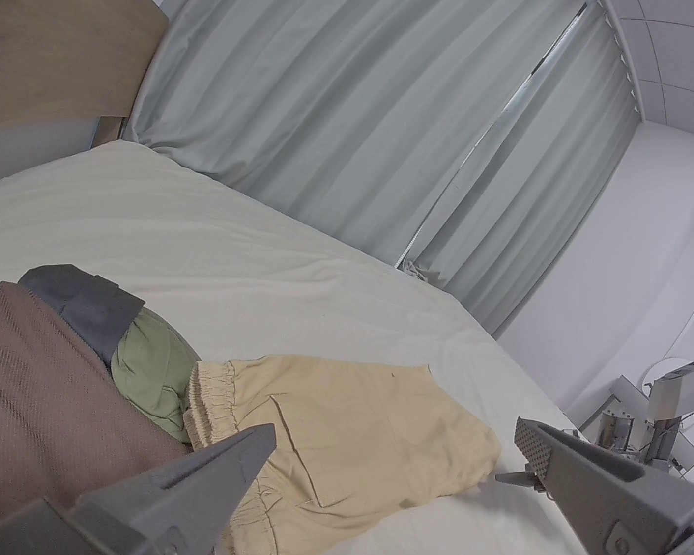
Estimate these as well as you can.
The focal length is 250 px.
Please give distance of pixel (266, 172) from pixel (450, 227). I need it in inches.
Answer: About 40.2 inches.
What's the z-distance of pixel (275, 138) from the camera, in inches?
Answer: About 38.7 inches.
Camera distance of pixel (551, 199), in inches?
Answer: About 56.2 inches.
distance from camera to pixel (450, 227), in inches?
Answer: About 55.1 inches.
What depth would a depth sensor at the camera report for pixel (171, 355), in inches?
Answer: About 9.1 inches.
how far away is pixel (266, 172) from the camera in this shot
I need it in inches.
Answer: About 41.3 inches.
